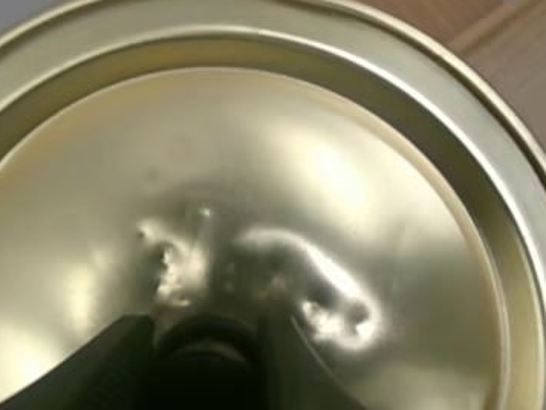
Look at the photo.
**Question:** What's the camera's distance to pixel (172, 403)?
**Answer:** About 11.4 centimetres.

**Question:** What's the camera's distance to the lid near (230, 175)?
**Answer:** About 13.9 centimetres.

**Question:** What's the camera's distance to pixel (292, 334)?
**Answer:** About 11.7 centimetres.

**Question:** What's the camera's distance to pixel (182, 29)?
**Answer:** About 12.9 centimetres.

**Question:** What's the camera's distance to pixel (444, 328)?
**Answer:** About 14.1 centimetres.

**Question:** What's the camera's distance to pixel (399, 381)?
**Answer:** About 14.1 centimetres.

